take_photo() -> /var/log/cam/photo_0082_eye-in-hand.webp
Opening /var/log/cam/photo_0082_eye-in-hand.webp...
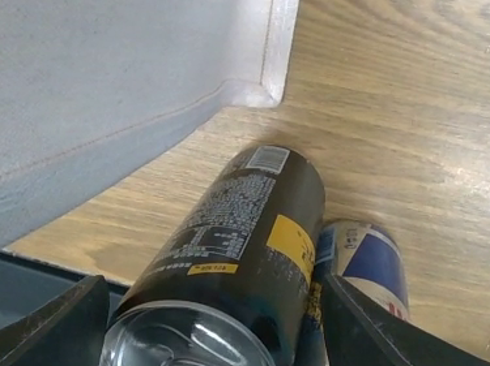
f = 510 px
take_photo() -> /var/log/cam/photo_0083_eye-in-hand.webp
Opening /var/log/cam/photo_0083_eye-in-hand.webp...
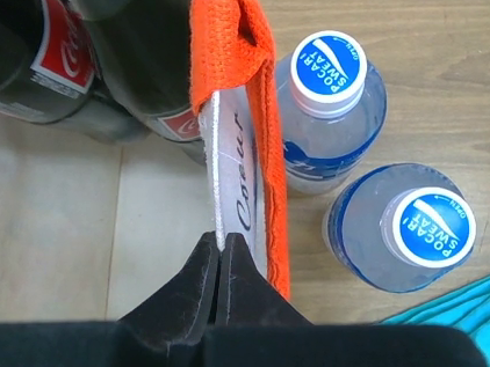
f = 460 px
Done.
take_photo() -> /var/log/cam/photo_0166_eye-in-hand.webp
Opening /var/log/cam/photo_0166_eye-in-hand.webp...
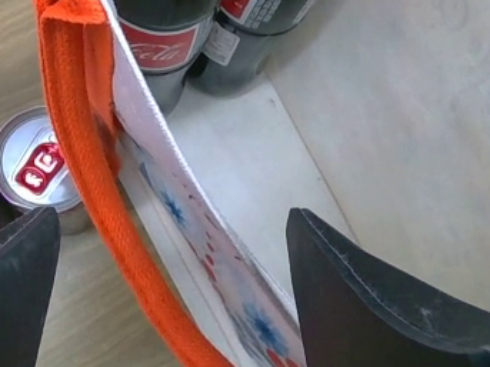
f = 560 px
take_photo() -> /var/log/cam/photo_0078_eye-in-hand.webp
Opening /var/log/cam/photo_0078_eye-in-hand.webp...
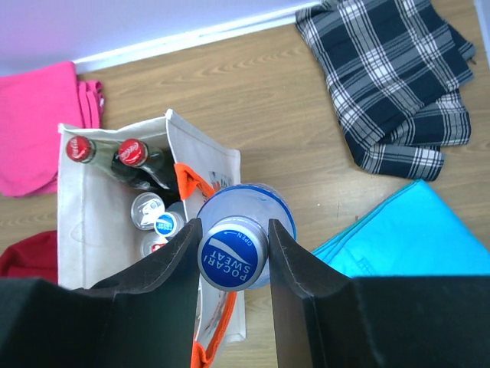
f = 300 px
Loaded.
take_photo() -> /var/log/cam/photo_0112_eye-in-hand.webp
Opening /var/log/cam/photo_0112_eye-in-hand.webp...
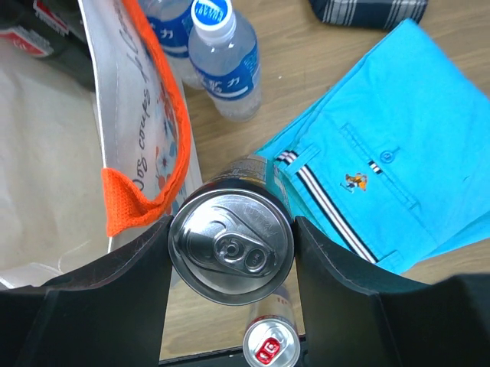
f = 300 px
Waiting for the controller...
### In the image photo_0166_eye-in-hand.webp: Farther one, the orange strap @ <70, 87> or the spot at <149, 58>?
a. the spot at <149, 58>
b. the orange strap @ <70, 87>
a. the spot at <149, 58>

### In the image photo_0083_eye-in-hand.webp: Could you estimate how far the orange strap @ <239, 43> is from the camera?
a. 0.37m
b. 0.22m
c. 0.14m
c. 0.14m

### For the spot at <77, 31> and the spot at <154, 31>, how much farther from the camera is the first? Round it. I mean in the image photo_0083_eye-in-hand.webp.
0.03m.

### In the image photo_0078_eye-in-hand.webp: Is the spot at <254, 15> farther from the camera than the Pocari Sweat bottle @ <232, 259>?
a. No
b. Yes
b. Yes

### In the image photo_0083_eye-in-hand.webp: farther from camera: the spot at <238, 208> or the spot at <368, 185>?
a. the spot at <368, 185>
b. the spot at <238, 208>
a. the spot at <368, 185>

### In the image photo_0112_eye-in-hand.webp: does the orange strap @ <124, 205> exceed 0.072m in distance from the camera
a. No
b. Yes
b. Yes

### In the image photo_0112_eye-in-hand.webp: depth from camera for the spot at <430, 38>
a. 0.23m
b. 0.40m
b. 0.40m

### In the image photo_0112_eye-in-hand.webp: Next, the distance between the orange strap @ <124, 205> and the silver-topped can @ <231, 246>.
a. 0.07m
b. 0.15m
a. 0.07m

